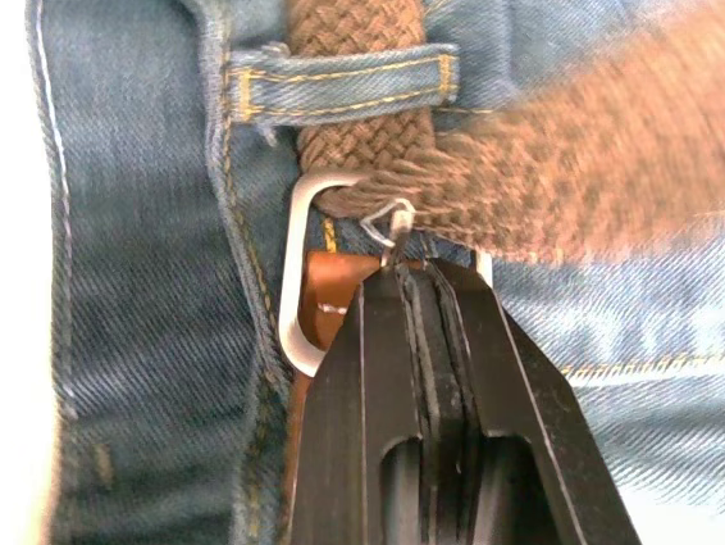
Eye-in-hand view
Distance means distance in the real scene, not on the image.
**Can you estimate how far the spot at <27, 399> is from the spot at <82, 5>? Use a full sentence.**
A string stretched from the spot at <82, 5> to the spot at <27, 399> would measure 83 millimetres.

**Estimate depth: the buckle located at <292, 272>. Use a full sentence.**
The range from the camera to the buckle located at <292, 272> is 93 millimetres.

**How far is the spot at <288, 223> away from the buckle located at <292, 272>? Use a full sentence.**
The Euclidean distance from the spot at <288, 223> to the buckle located at <292, 272> measures 13 millimetres.

